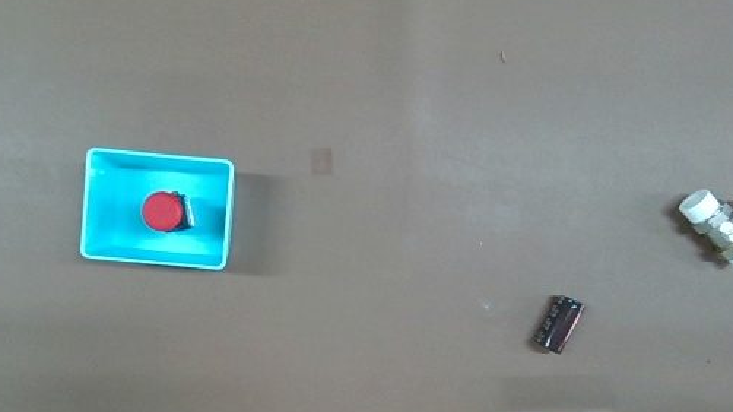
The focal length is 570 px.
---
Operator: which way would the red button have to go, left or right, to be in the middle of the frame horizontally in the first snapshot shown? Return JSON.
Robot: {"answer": "right"}
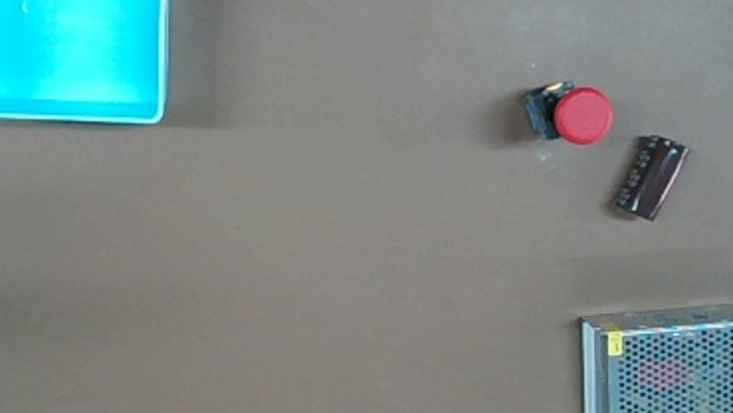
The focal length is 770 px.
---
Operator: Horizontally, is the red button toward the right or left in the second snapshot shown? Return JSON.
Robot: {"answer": "right"}
